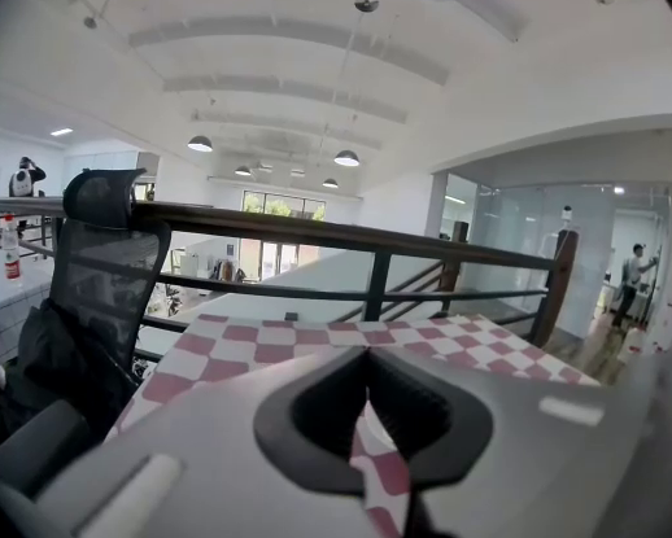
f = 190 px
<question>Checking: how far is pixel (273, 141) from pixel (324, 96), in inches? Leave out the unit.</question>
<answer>97.3</answer>
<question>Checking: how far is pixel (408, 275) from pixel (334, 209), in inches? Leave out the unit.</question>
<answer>160.4</answer>
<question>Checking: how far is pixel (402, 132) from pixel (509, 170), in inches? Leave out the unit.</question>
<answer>96.1</answer>
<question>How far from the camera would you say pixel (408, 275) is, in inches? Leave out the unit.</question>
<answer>92.2</answer>
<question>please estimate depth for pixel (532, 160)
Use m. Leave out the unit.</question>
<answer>1.644</answer>
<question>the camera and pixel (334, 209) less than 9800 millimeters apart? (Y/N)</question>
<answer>Y</answer>
